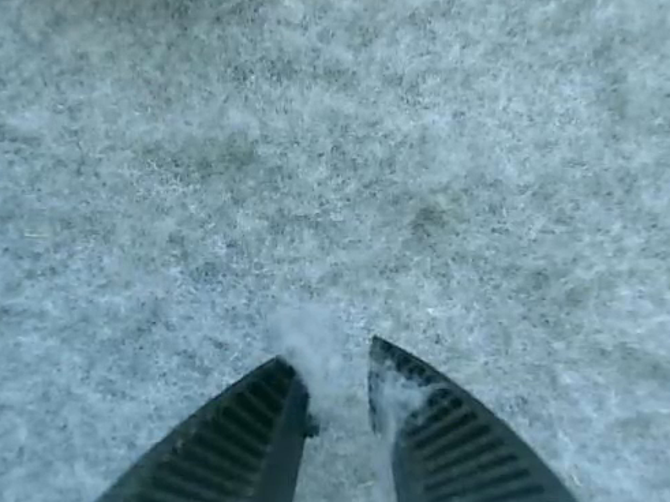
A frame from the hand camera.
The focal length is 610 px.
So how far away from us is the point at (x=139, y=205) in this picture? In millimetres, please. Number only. 139
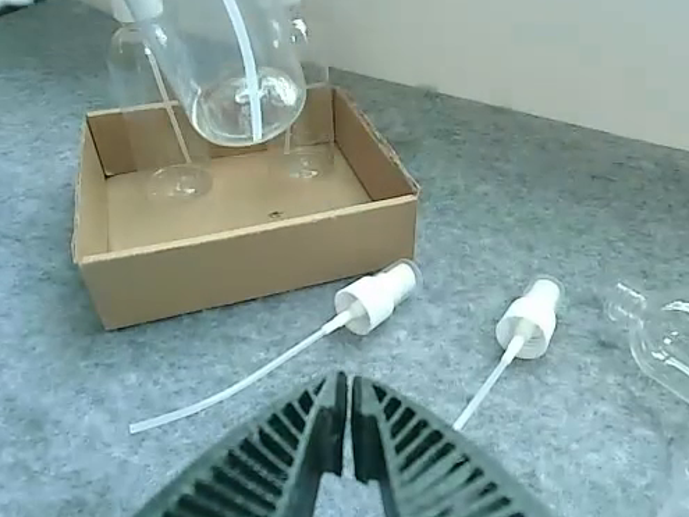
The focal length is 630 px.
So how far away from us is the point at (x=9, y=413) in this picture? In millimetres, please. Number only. 262
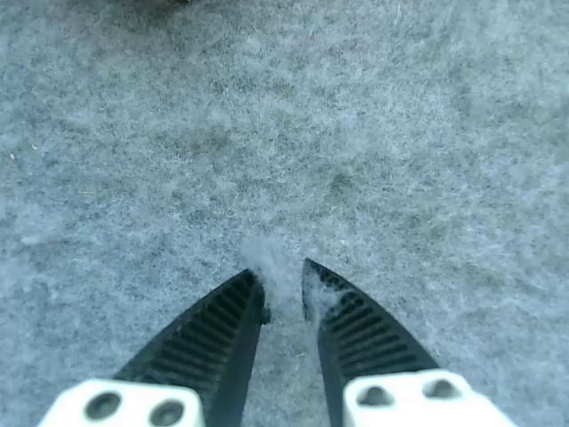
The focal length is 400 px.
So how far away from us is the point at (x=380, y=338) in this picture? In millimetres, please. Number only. 91
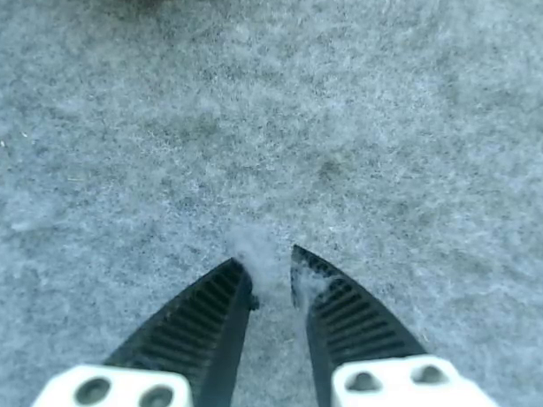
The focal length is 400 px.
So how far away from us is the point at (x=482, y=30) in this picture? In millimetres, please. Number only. 135
